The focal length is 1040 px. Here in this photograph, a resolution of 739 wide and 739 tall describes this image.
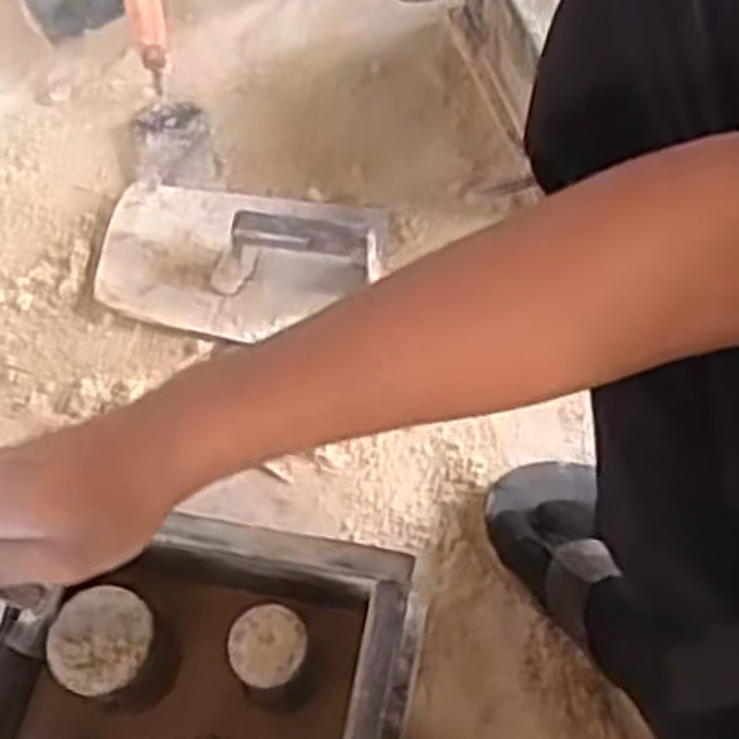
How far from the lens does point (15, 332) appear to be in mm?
820

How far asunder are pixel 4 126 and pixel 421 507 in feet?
1.733

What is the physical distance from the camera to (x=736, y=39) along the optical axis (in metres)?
0.441

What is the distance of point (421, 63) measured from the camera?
3.026 feet

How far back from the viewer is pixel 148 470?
0.446m

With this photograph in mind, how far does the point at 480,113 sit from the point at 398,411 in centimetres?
53.8

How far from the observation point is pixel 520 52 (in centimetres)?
81.4

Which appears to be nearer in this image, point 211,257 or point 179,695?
point 179,695

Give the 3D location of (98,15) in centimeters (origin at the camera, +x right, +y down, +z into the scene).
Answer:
(-24.9, -32.5, 94.1)

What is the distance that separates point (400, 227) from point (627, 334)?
1.619ft

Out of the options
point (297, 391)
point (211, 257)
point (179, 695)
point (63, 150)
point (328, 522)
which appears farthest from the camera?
point (63, 150)

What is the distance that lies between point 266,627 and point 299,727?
10.0 centimetres

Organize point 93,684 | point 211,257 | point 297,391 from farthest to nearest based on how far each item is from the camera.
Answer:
point 211,257
point 93,684
point 297,391

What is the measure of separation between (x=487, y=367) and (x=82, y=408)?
462 millimetres

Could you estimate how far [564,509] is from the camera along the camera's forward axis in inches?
28.16

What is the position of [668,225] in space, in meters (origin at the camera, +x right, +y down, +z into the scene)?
(0.101, -0.049, 0.348)

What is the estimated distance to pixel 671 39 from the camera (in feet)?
1.453

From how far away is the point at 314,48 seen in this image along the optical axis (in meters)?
0.940

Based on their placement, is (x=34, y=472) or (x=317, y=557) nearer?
(x=34, y=472)

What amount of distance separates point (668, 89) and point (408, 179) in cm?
45.1

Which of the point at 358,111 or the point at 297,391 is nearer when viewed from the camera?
the point at 297,391

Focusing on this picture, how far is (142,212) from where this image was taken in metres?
0.854

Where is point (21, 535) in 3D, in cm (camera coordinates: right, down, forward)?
(-14.6, 6.9, 44.2)
